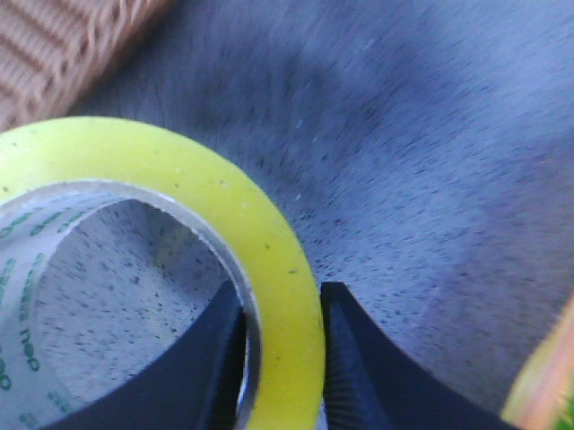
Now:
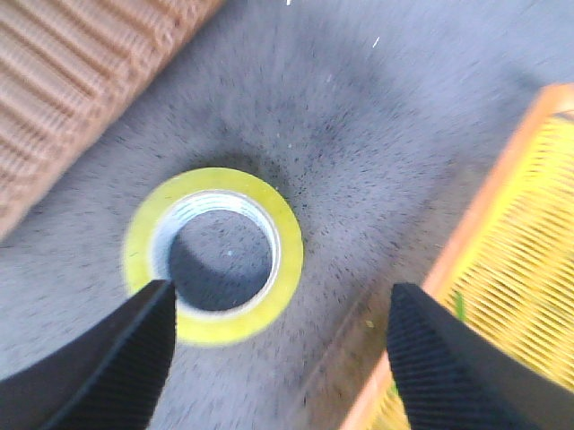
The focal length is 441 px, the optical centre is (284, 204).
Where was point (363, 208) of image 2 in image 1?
[419, 224]
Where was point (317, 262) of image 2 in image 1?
hidden
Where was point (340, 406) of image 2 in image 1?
out of view
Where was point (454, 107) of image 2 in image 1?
[547, 80]
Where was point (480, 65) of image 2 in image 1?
out of view
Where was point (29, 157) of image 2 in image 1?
out of view
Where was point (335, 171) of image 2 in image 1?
[379, 173]
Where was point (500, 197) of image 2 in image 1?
out of view
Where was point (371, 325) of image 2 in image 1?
hidden
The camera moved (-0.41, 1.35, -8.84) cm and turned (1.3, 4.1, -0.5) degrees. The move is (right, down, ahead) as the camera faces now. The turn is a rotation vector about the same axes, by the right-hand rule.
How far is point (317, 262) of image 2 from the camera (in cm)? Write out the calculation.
Same point in image 1: hidden, so can't triangulate
Depth by eye ≈ 32.2 cm
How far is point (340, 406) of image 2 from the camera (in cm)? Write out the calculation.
Same point in image 1: out of view, so can't triangulate
Depth by eye ≈ 30.7 cm
